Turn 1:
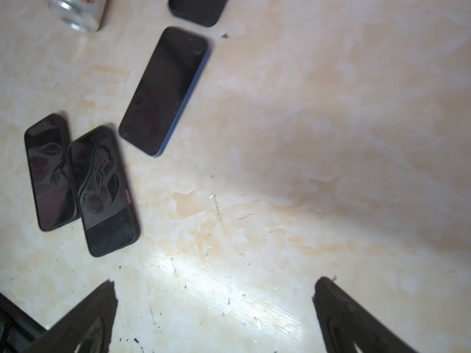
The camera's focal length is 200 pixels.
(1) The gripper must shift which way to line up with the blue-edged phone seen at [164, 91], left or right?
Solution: left
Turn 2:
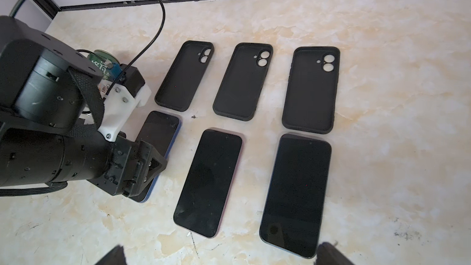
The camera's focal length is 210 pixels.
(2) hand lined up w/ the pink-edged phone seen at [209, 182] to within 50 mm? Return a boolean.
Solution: false
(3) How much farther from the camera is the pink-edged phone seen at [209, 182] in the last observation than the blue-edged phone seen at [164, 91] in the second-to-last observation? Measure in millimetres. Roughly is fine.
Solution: 58 mm
